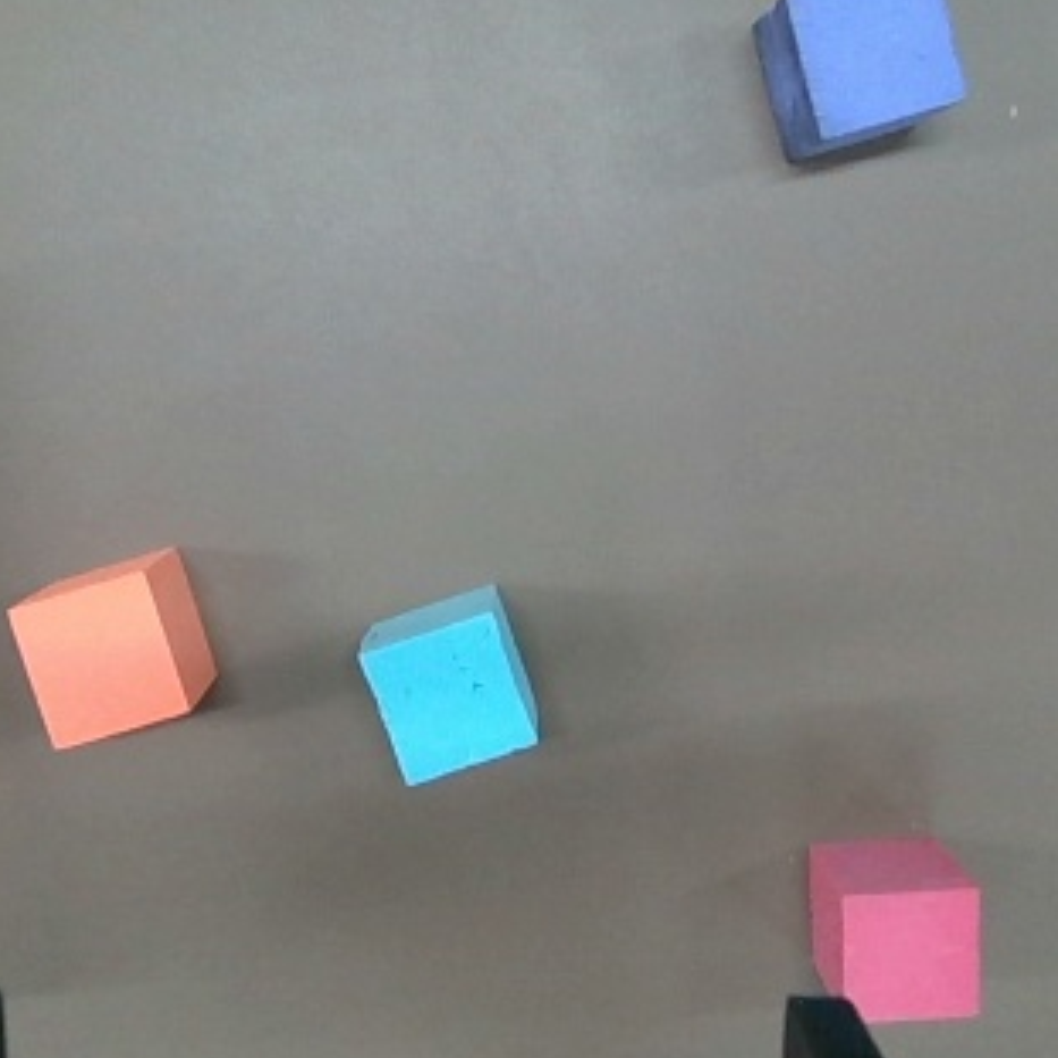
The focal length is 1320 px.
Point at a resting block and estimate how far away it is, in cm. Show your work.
Pixel: (447, 675)
Edge pixels: (380, 710), (521, 661)
Span in the image = √((521 - 380)² + (710 - 661)²) = 149 px
Real span ≈ 6.0 cm
Distance from the camera = focal length × real span / span in the image = 1320 × 6.0 / 149 = 53.2 cm
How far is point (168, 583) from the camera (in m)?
0.561
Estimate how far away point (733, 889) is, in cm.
61.2
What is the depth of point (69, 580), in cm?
57.2
